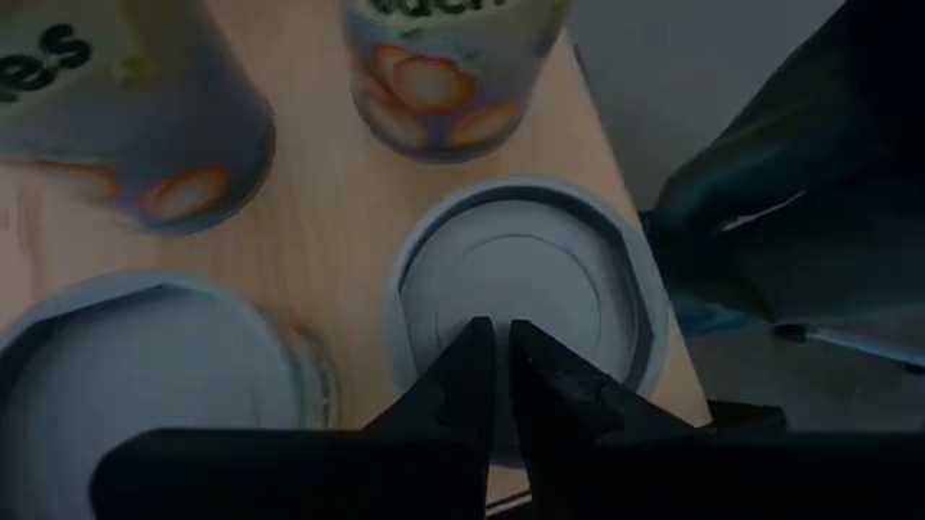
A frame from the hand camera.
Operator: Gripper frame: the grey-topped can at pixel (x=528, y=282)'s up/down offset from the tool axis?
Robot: up: 0.008 m
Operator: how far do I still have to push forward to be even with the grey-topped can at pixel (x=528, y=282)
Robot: 0.021 m
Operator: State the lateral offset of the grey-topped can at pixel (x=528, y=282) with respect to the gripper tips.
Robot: right: 0.007 m
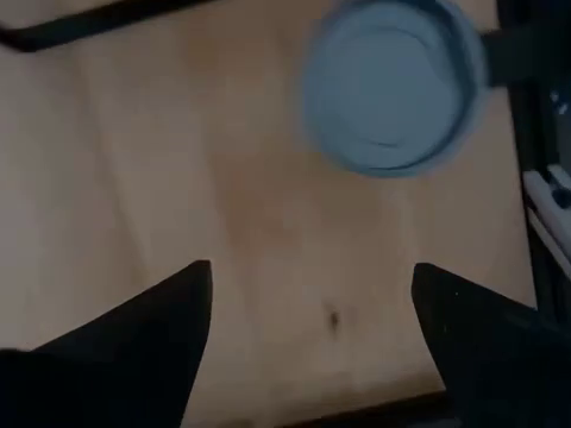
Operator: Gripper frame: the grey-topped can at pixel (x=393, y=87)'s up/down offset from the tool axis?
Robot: up: 0.052 m
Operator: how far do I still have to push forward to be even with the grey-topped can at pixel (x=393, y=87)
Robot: 0.056 m
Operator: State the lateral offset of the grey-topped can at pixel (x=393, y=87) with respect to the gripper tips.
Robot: right: 0.030 m
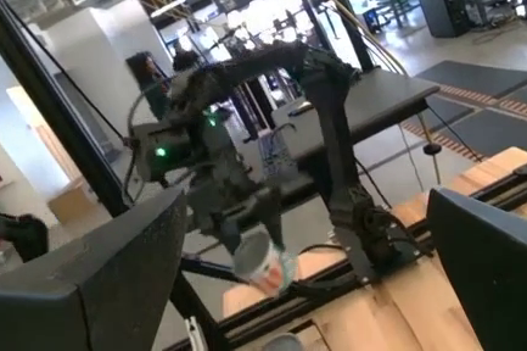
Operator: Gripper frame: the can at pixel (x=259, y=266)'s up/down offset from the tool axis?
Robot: down: 0.275 m
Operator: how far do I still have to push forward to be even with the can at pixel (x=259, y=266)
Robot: 0.313 m
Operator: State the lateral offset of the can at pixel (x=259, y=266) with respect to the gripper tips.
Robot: left: 0.031 m
